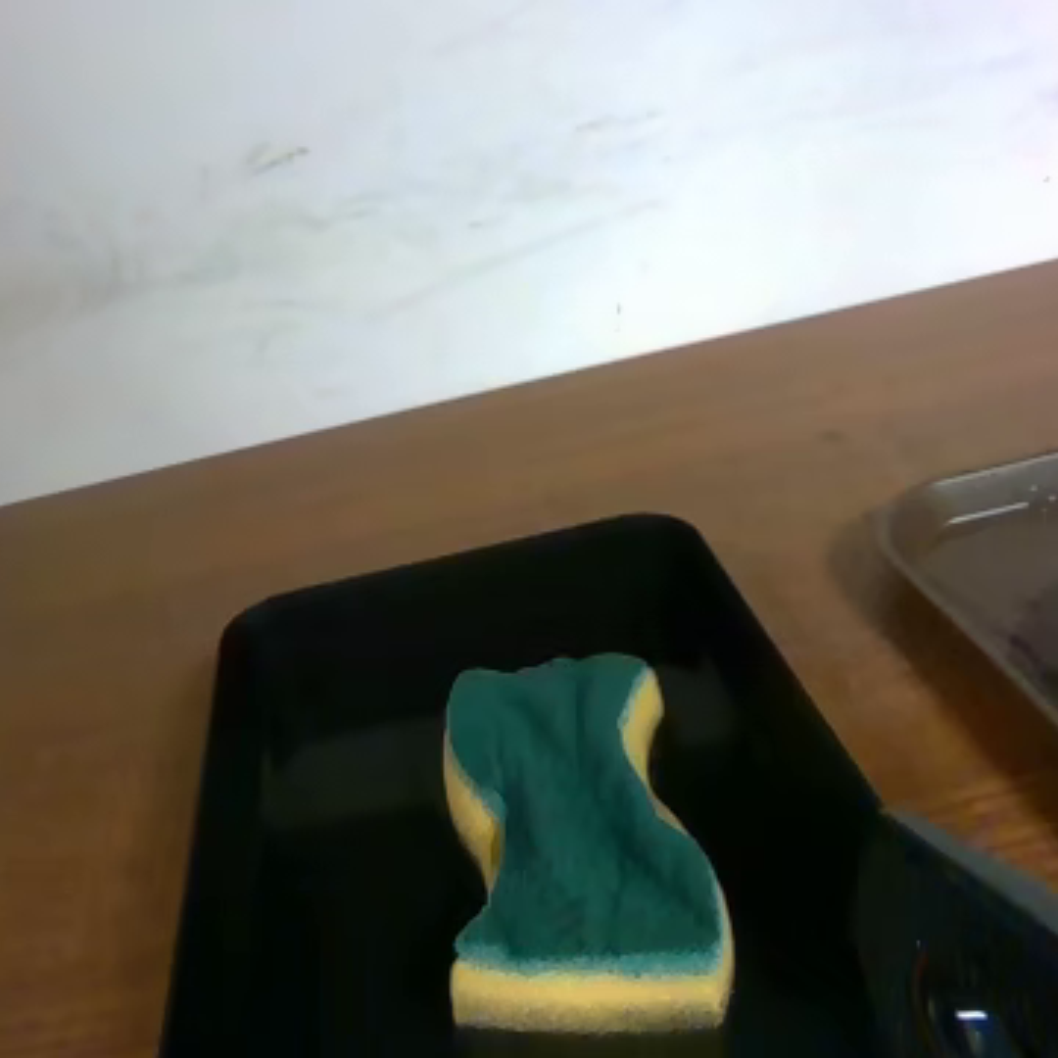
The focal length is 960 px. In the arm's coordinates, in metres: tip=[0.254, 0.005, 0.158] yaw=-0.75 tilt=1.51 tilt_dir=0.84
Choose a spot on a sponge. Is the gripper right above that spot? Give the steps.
Sponge: pixel (595, 953)
Going straight down, the gripper lands: below the image
Gap right in the image ~ 0.021 m
Gap up in the image ~ 0.083 m
Image right, in the arm's axes = (cos(yaw), sin(yaw)) = (cos(-0.75), sin(-0.75)) = (0.732, -0.682)
Image up, in the arm's axes = (-sin(yaw), cos(yaw)) = (0.682, 0.732)
Move = gap right * image right + gap up * image up = 0.021 * (0.732, -0.682) + 0.083 * (0.682, 0.732) = (0.072, 0.046) m
Goal = tip + move = (0.254, 0.005) + (0.072, 0.046) = (0.326, 0.051) m
Distance to move = sqrt(0.072**2 + 0.046**2) = 0.085 m
Lined up (within 0.02 m)? 0.085 >= 0.02, so no
